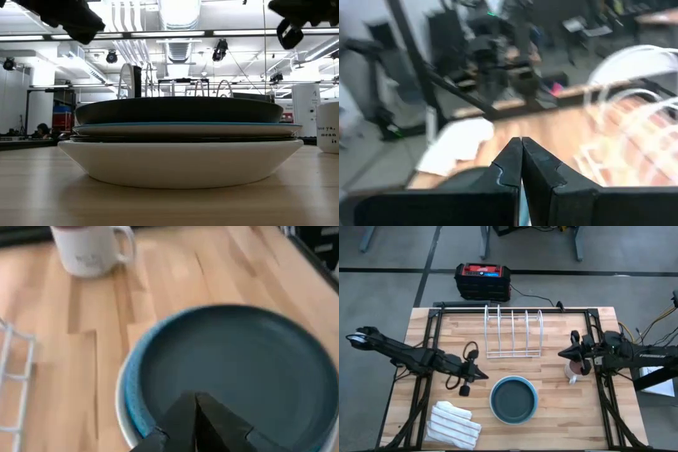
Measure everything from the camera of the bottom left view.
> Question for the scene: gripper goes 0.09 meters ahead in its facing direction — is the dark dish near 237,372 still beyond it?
Yes
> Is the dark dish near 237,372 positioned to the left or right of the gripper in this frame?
Right
